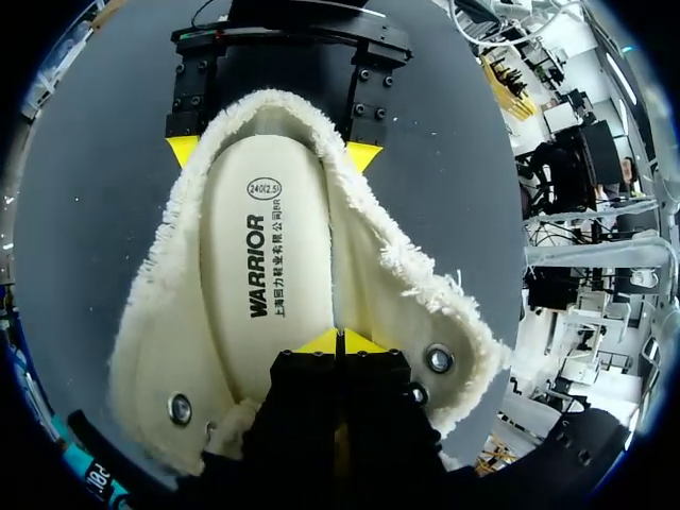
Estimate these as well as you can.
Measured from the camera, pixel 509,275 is 196 mm away.
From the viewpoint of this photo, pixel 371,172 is 145 mm away.
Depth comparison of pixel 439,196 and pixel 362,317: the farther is pixel 439,196.
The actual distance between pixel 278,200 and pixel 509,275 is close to 240 mm.
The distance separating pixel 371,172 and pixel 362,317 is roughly 95 mm.
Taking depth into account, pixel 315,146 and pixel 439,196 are 109 mm apart.
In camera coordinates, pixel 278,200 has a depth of 98 mm.
